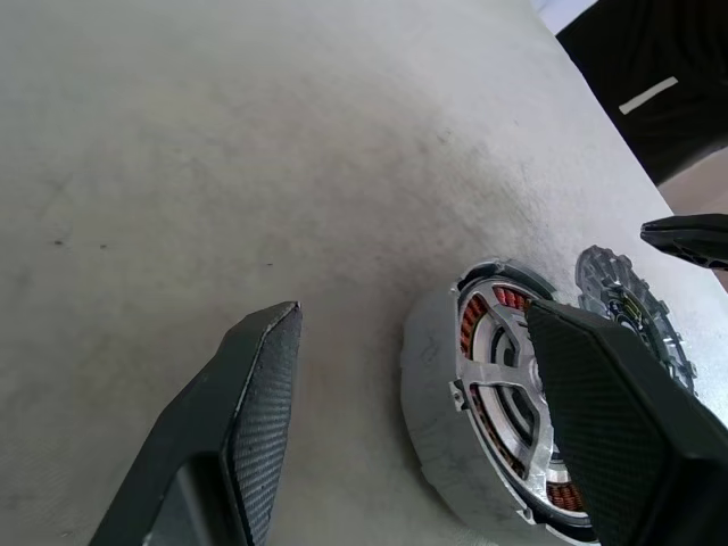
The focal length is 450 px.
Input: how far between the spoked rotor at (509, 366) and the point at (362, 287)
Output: ~5.5 centimetres
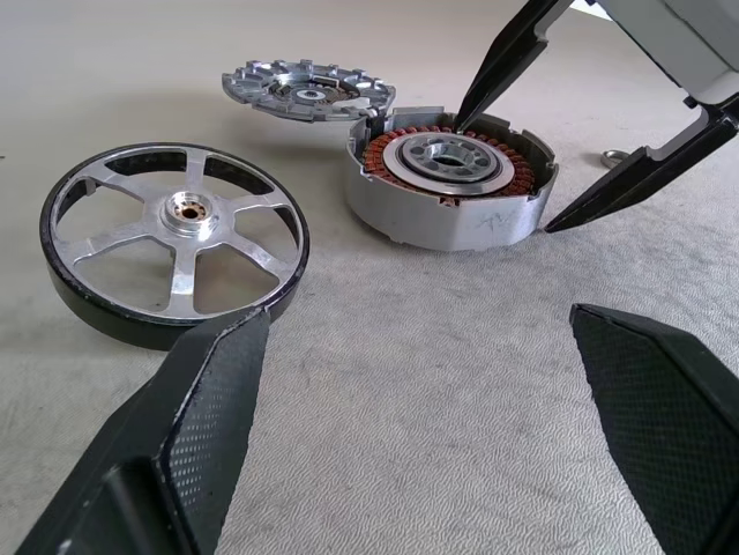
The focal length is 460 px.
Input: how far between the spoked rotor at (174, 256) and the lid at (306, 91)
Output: ~15.3 centimetres
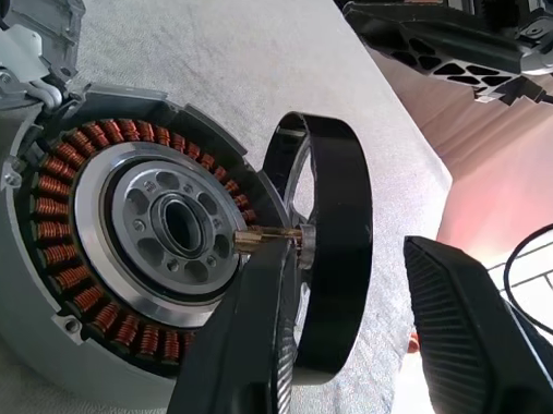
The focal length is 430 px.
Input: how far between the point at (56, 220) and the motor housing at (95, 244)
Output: ~1.1 centimetres
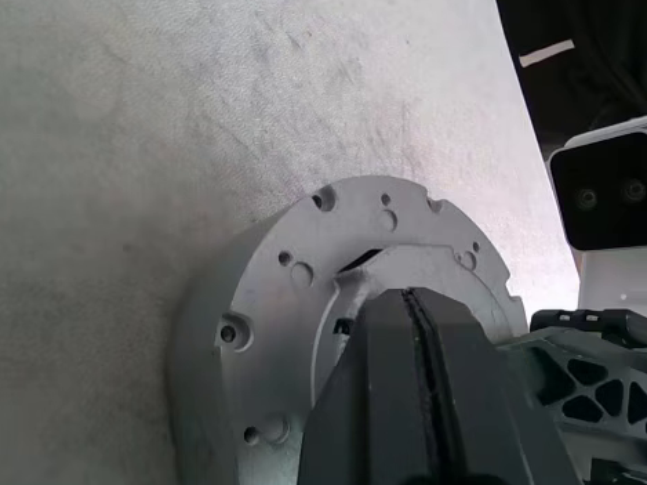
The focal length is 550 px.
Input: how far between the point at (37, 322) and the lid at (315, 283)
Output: ~5.3 centimetres
